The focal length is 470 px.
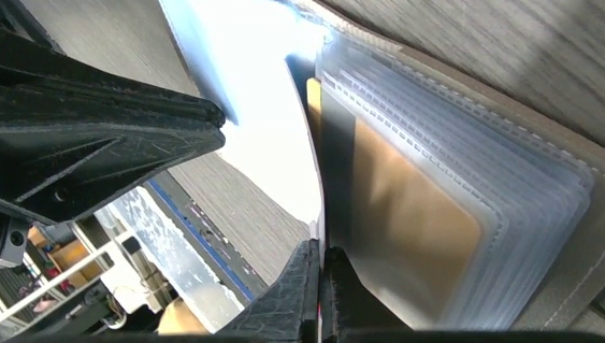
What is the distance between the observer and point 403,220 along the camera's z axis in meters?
0.106

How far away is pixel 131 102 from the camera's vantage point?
6.69 inches

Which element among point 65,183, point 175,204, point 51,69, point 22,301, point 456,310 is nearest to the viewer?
point 456,310

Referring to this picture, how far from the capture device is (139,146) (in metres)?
0.179

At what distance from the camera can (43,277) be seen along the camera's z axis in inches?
142.00

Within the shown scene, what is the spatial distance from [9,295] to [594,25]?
424.4cm

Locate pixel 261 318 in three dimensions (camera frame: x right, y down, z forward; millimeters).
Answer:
(-7, 27, 85)

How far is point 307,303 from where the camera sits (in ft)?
0.307

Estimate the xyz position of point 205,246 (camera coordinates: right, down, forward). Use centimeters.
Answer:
(-8.0, 6.3, 39.1)

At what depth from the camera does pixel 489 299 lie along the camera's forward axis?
0.328 feet

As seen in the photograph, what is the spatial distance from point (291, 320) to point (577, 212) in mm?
56

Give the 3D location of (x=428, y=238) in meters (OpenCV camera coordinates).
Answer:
(0.028, 0.015, 0.101)

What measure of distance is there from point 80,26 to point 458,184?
0.957ft

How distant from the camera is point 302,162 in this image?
15.9 cm

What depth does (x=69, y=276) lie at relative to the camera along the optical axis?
3.657 meters

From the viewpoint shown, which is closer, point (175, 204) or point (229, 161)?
point (229, 161)

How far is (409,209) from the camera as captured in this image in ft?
0.332

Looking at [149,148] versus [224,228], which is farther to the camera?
[224,228]

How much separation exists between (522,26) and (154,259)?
2.691ft

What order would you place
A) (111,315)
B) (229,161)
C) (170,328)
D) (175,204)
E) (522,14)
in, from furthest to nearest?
(111,315)
(170,328)
(175,204)
(229,161)
(522,14)

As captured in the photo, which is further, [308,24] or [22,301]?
[22,301]

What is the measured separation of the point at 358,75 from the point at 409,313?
0.066m

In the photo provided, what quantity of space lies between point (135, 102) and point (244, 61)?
0.047 metres
